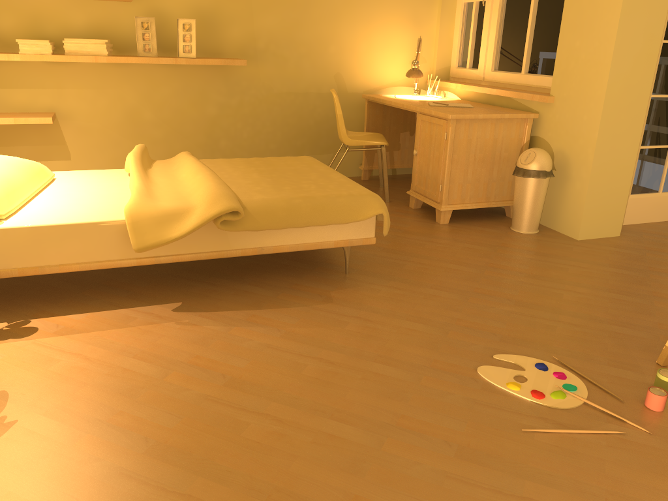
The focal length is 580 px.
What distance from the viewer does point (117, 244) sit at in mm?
2457

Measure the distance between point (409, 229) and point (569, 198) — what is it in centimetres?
102

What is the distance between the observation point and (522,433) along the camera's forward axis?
5.85ft

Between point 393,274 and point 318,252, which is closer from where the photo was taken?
point 393,274

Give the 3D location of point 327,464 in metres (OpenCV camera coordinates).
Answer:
(-0.02, 0.60, 1.62)

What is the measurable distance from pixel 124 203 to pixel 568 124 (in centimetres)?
268

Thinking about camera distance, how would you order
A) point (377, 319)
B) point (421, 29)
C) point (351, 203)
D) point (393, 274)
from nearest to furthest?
point (377, 319)
point (351, 203)
point (393, 274)
point (421, 29)

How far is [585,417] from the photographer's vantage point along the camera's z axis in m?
1.87

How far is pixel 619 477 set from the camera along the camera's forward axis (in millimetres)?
1613

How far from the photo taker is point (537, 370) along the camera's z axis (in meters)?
2.13

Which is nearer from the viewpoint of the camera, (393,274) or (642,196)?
(393,274)

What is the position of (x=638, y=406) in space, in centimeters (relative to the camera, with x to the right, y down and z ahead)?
(102, 52, 194)

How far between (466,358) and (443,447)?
0.55 meters

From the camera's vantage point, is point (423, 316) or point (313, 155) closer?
point (423, 316)

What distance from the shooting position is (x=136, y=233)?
2402 millimetres

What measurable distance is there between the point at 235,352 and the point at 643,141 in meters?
3.12

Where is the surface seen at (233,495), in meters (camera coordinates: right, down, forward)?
(-0.26, 0.63, 1.50)

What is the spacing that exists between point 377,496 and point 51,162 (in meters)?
3.74

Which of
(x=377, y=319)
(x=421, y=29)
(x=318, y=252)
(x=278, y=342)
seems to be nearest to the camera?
(x=278, y=342)

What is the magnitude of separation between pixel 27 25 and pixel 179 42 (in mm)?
1003

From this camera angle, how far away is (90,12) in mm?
4030

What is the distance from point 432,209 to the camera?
4.19m

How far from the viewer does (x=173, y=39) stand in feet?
14.0
